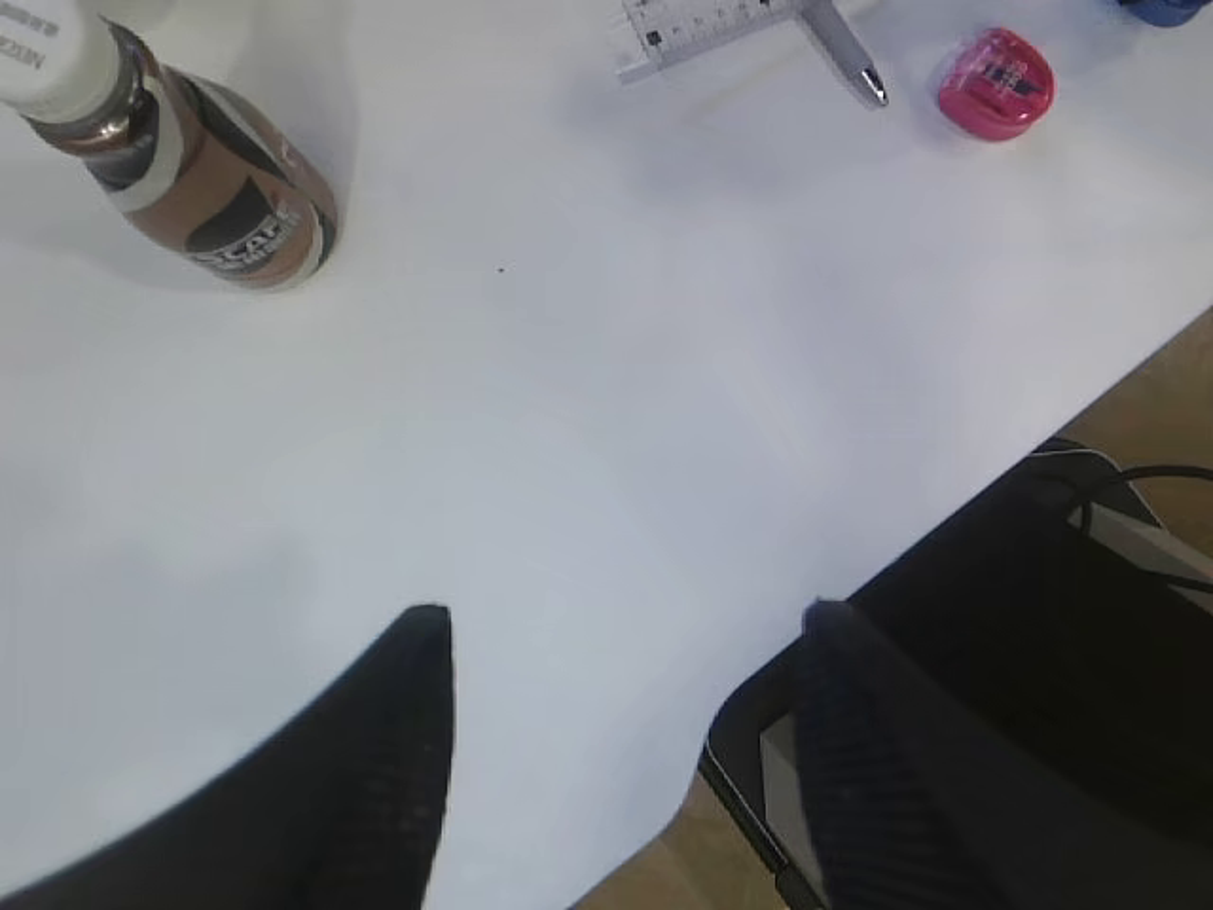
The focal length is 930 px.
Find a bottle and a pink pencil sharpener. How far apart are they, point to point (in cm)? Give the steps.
Bottle: pixel (199, 171), depth: about 28.7 cm
Pink pencil sharpener: pixel (999, 86), depth: about 37.5 cm
Difference across the image: about 28.7 cm
Depth difference = 37.5 - 28.7 = 8.8 cm
Total distance = sqrt(difference across the image^2 + depth difference^2) = sqrt(28.7^2 + 8.8^2) = 30.0 cm
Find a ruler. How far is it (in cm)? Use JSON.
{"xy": [658, 33], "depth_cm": 39.7}
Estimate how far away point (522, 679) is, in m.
0.377
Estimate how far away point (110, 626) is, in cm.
38.0
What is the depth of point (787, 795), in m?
0.875
